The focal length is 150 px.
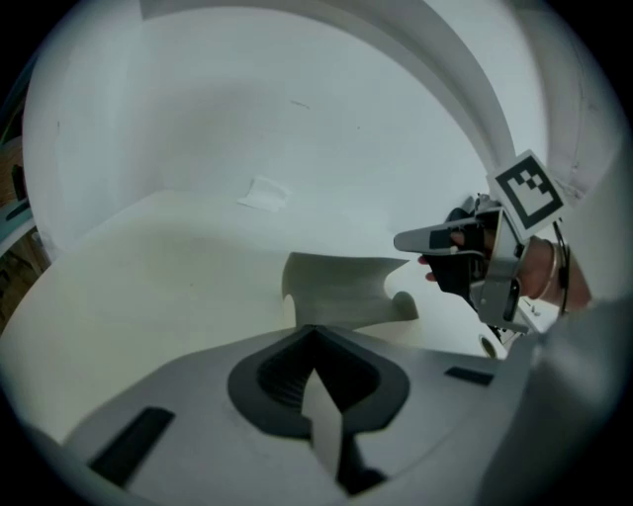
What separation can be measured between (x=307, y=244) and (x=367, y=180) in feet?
1.09

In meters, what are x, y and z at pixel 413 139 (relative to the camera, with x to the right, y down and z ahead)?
(0.333, -0.390, 0.384)

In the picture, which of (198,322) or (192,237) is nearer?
(198,322)

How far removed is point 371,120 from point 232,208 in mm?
453

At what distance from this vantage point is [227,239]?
0.21 meters

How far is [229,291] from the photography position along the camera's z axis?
5.64 inches

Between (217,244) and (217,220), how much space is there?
8.4 cm

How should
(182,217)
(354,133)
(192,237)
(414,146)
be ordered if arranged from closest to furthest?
1. (192,237)
2. (182,217)
3. (354,133)
4. (414,146)

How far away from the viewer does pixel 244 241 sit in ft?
0.74

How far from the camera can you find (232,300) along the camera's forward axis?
135mm

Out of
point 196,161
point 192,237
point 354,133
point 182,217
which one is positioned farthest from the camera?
point 354,133

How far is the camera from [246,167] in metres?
0.34

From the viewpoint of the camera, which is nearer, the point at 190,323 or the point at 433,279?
the point at 190,323

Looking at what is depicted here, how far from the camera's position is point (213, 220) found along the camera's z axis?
0.801 feet

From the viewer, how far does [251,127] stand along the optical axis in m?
0.29

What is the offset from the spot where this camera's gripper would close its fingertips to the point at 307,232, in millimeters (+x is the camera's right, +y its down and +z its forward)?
(-28, -98, 207)

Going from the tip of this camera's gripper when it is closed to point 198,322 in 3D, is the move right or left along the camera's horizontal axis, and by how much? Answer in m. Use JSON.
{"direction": "left", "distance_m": 0.111}

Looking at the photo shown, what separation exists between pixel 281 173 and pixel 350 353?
42.9 cm

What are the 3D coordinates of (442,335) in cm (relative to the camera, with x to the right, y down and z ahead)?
(19.9, 13.0, 17.6)

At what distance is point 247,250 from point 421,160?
639 mm

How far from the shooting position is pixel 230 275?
161 mm

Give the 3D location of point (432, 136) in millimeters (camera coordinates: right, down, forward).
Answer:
(428, -430, 381)

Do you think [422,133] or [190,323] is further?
[422,133]

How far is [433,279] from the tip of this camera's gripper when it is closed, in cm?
15.9

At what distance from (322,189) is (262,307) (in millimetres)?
391

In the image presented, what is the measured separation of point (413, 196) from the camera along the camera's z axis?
0.52m
